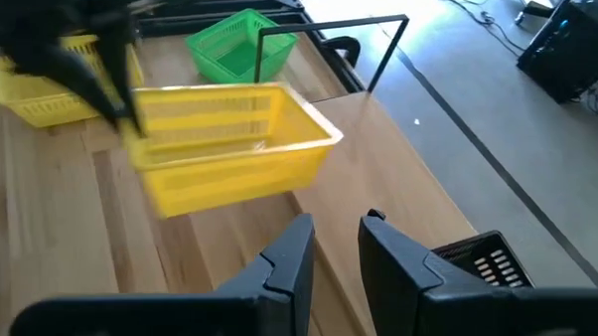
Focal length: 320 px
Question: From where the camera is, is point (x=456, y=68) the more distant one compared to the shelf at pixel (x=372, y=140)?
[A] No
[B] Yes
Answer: [B]

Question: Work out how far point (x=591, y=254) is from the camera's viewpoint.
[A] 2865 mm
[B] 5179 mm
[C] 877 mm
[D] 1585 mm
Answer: [D]

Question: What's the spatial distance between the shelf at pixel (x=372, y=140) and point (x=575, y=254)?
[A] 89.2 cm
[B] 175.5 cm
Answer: [B]

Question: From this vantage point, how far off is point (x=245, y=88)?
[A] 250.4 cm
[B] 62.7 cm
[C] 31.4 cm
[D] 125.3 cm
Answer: [C]

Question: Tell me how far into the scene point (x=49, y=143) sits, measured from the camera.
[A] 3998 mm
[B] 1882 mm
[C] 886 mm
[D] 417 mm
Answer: [D]

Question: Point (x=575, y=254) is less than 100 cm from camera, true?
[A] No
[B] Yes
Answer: [A]

